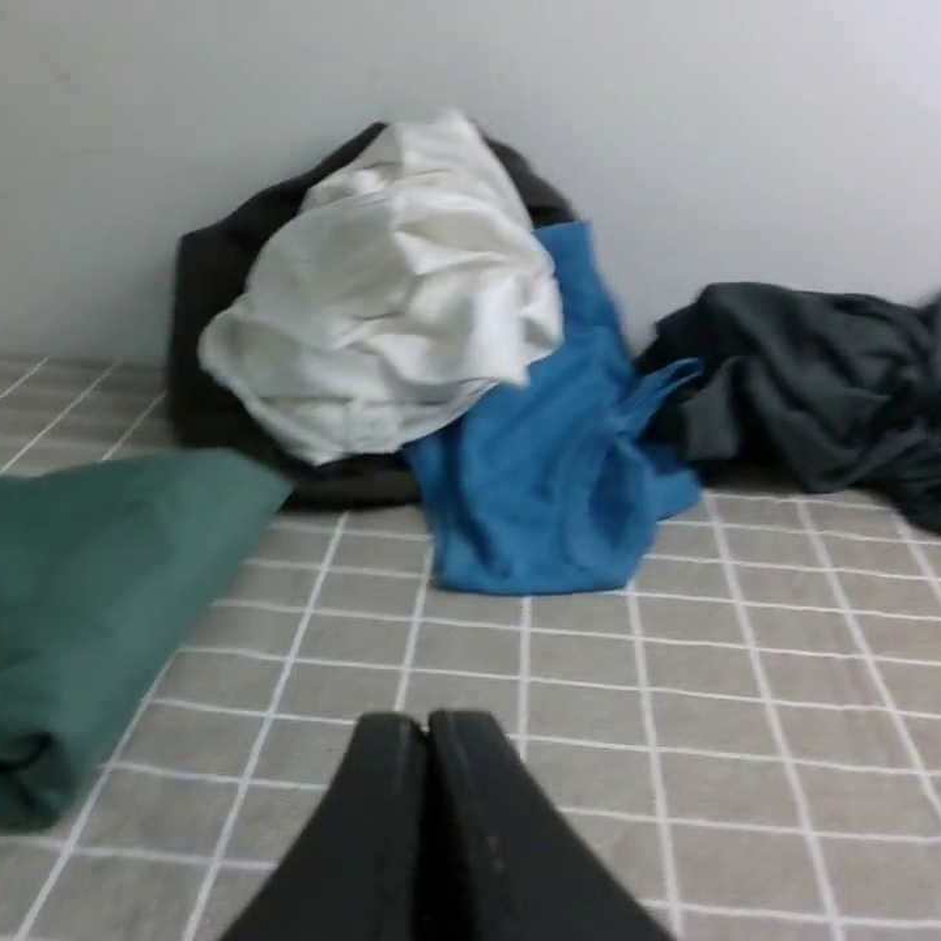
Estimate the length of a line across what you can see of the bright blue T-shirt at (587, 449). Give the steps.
Actual span ≈ 12.4 cm
Edge pixels: (491, 391), (686, 509)
Apparent span = √((686 − 491)² + (509 − 391)²) = 228 px
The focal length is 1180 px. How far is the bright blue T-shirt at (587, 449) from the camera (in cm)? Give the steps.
Distance from the camera = focal length × actual span ÷ apparent span = 1180 × 12.4 ÷ 228 = 64.2 cm
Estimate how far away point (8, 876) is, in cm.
37.7
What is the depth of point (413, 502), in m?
0.64
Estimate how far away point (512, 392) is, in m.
0.66
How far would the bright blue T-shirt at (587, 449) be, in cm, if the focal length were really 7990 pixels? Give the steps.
Distance from the camera = focal length × actual span ÷ apparent span = 7990 × 12.4 ÷ 228 = 434.5 cm
